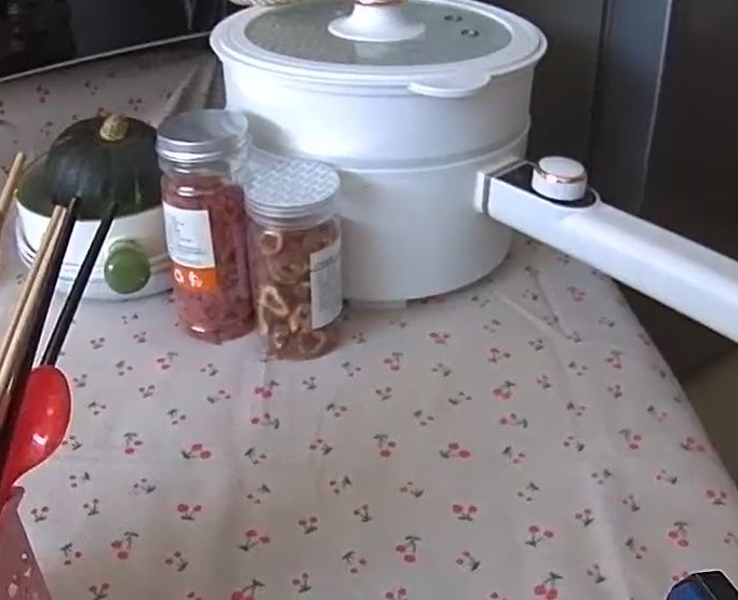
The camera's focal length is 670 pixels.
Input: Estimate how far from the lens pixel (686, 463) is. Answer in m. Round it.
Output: approximately 0.45m
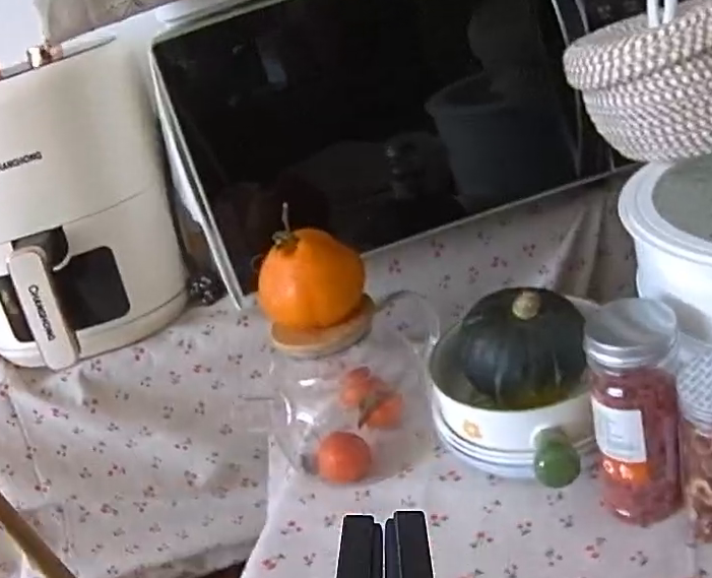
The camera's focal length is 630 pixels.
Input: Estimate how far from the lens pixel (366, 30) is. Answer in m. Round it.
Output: approximately 0.61m
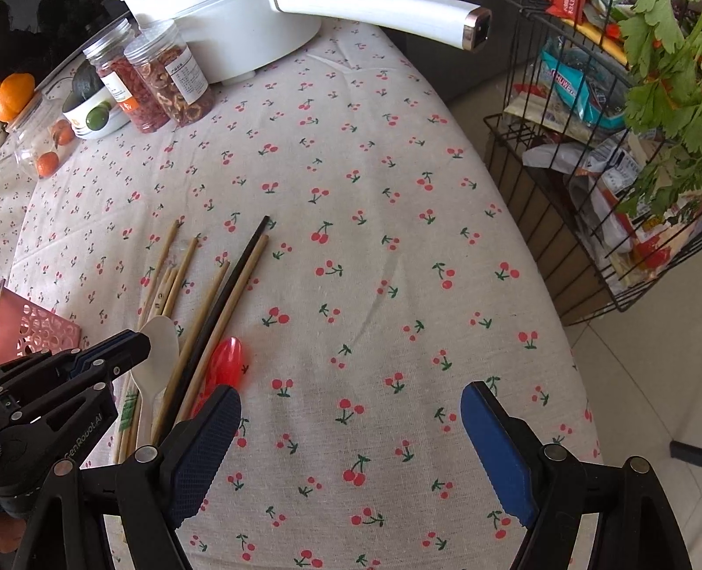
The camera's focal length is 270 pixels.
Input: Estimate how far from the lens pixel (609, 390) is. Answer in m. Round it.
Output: approximately 0.44m
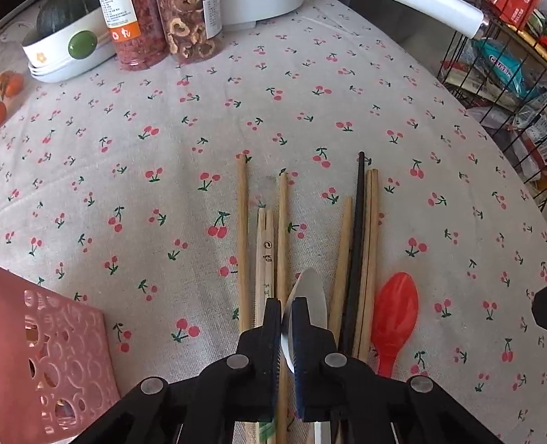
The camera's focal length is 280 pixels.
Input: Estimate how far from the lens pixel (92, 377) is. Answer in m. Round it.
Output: approximately 0.10m
